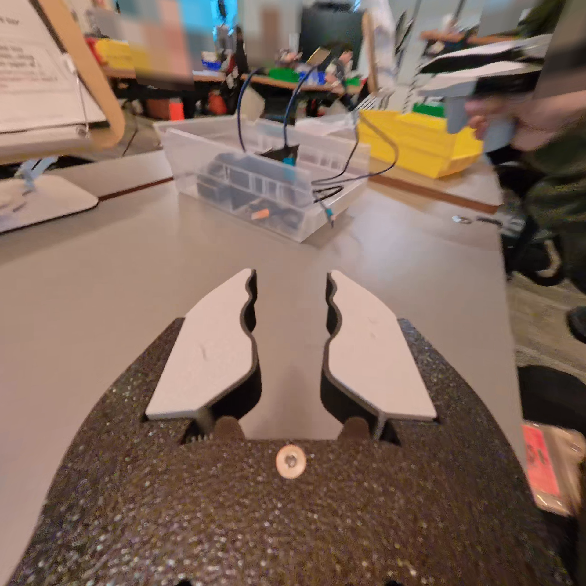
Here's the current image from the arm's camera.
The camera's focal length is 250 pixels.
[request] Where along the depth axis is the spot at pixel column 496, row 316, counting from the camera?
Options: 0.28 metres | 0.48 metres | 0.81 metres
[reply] 0.28 metres
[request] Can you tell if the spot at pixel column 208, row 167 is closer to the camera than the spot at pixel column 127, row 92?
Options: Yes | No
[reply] Yes
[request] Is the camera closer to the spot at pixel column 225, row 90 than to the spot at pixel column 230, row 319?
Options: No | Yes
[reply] No
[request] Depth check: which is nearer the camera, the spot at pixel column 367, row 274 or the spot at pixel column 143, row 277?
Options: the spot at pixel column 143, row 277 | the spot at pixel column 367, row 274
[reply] the spot at pixel column 143, row 277
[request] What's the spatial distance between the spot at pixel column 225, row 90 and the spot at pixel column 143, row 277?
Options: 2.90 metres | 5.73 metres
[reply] 5.73 metres
